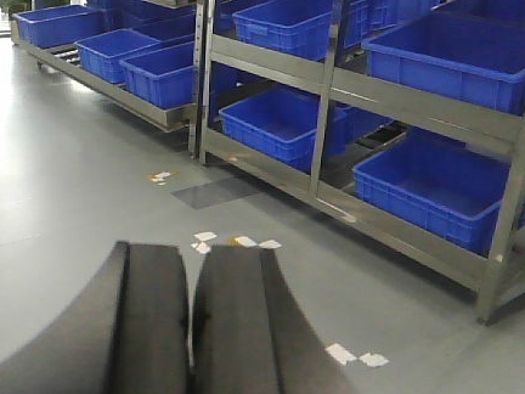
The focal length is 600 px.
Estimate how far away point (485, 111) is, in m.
1.461
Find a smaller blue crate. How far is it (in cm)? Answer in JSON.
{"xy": [101, 52], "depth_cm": 304.3}
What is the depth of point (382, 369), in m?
1.403
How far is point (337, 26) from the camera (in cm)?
180.2
